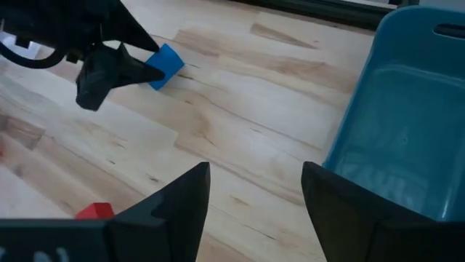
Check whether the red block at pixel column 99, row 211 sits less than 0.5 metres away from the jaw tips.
yes
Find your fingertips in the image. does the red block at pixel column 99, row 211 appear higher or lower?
lower
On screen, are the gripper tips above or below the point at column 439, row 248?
above
